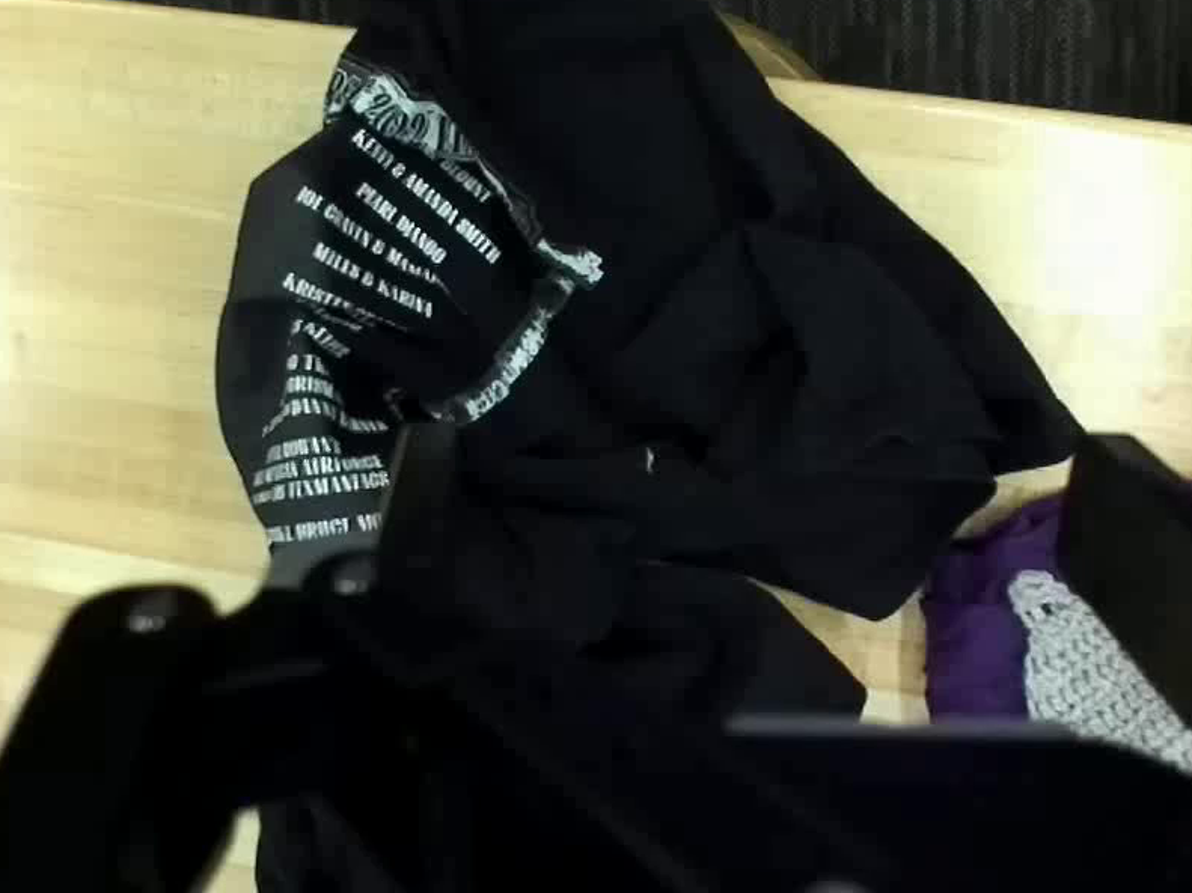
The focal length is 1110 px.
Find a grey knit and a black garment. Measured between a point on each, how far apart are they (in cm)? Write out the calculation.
Grey knit: at (1088, 691), depth ≈ 43.4 cm
Black garment: at (573, 258), depth ≈ 42.4 cm
Offset in the image plane ≈ 26.4 cm
Depth offset = 43.4 − 42.4 = 1.0 cm
Straight-line distance = √(offset in the image plane² + depth offset²) = √(26.4² + 1.0²) = 26.4 cm
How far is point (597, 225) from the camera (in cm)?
42.9
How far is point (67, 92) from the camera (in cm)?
51.2
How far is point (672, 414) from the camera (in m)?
0.44
